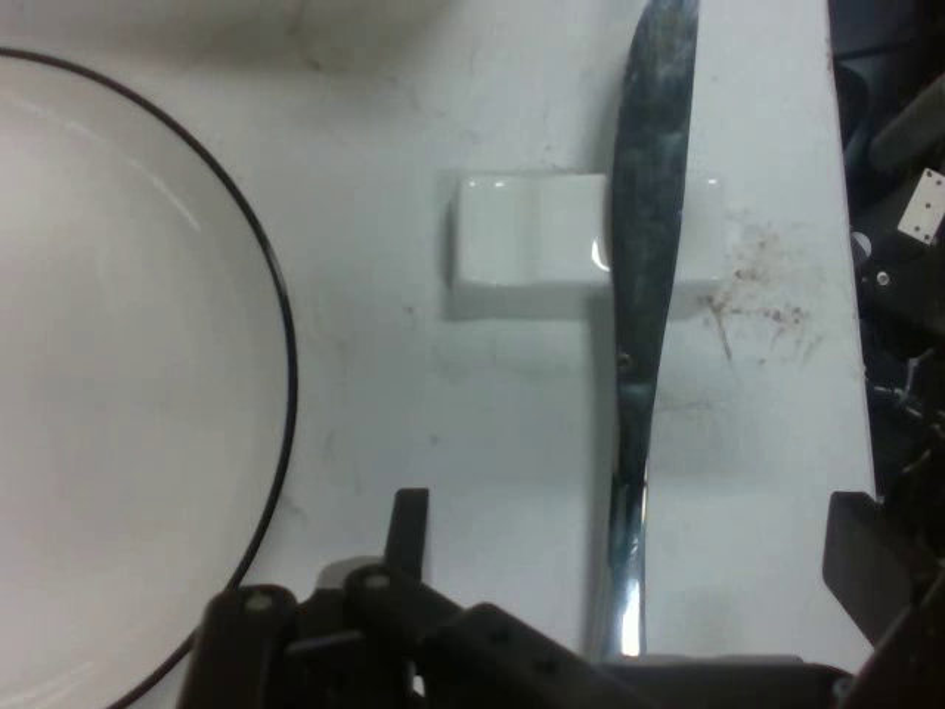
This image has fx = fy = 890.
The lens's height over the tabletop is 10 inches.
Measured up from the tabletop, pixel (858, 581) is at 3 inches.
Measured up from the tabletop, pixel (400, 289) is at 0 inches.
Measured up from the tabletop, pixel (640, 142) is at 1 inch.
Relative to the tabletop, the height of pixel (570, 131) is 0 inches.
